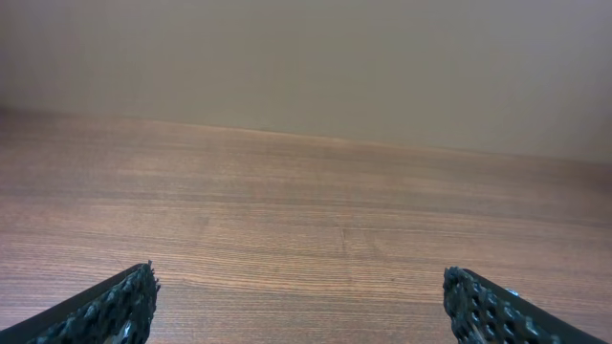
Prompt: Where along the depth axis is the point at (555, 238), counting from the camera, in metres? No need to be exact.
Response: approximately 0.42 m

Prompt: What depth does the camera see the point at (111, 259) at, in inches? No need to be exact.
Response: approximately 12 in

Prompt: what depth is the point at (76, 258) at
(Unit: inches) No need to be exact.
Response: approximately 12 in

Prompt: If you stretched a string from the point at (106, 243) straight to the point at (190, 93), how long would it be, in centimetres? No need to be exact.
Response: approximately 35 cm

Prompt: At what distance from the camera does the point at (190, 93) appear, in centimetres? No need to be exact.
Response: approximately 59 cm

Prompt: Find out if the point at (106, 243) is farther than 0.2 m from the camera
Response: yes

